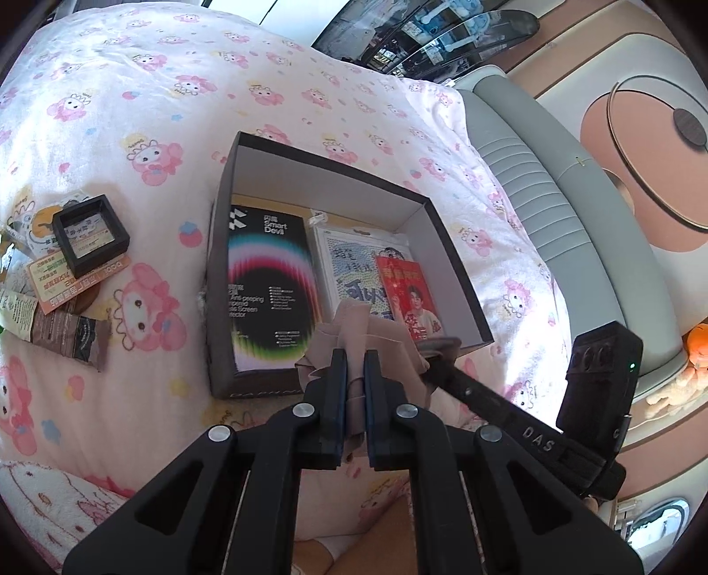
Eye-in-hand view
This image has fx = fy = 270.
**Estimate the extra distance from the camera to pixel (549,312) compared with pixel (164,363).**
approx. 28.4 cm

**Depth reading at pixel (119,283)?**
approx. 18.5 cm

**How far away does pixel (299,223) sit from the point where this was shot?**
approx. 30.6 cm

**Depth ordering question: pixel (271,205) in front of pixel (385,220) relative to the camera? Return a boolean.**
true

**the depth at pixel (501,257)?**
approx. 52.1 cm

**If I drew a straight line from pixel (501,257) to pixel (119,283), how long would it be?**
approx. 63.6 cm

